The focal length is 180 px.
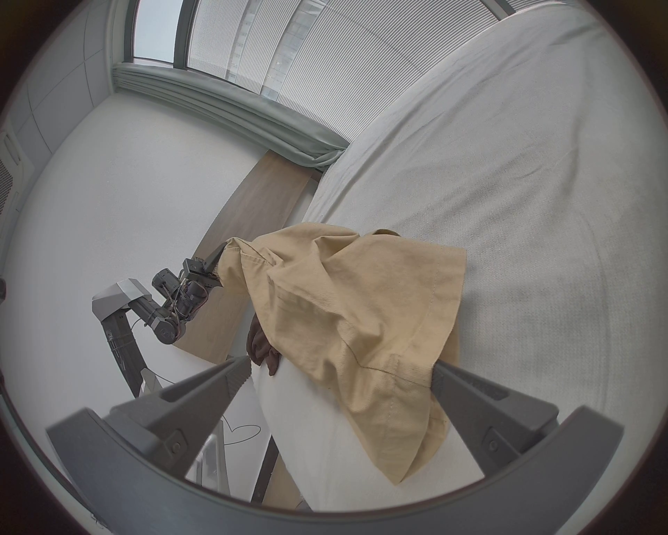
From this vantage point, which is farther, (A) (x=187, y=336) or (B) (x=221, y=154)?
(B) (x=221, y=154)

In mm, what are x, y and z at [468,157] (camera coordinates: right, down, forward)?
(187, -152, 189)

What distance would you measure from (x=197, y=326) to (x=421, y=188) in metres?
1.081

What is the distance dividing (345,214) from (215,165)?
113.4cm

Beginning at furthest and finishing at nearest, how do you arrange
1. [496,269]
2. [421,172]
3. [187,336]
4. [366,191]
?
[187,336] → [366,191] → [421,172] → [496,269]

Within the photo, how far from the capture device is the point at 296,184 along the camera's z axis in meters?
1.219

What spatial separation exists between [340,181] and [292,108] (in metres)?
0.888

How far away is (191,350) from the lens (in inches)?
28.60

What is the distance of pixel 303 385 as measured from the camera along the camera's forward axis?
0.987 feet

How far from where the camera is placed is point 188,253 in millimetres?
843

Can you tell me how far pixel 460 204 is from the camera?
18.2 cm

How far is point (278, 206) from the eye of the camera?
1.128 metres

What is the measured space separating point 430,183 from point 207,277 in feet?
1.514

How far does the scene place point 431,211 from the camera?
0.221 metres

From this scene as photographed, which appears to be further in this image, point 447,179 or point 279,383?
point 279,383

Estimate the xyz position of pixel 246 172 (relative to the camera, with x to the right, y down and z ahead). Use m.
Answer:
(-0.616, -0.666, 1.105)

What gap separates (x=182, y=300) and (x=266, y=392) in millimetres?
328

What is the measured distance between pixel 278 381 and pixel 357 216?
454 mm

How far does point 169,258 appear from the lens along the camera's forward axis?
2.569ft

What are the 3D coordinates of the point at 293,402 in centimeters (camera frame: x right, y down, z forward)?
(-7.9, 26.4, 29.8)

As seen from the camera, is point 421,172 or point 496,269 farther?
point 421,172

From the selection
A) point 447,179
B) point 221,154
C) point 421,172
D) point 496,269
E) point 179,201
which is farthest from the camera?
point 221,154

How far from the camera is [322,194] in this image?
96.8 cm
